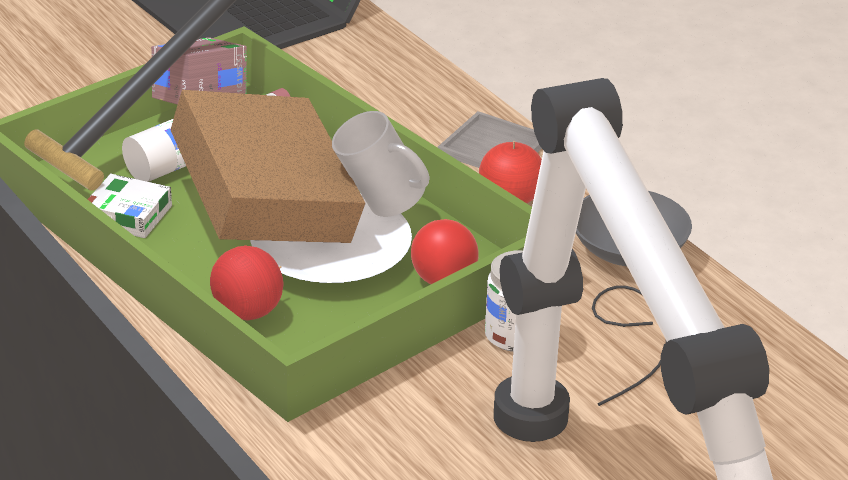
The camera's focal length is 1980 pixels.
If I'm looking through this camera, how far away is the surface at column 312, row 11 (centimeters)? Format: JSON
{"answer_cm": 278}

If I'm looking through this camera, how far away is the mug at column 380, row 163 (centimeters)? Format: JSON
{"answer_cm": 228}

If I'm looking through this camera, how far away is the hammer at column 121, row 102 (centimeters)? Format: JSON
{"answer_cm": 241}

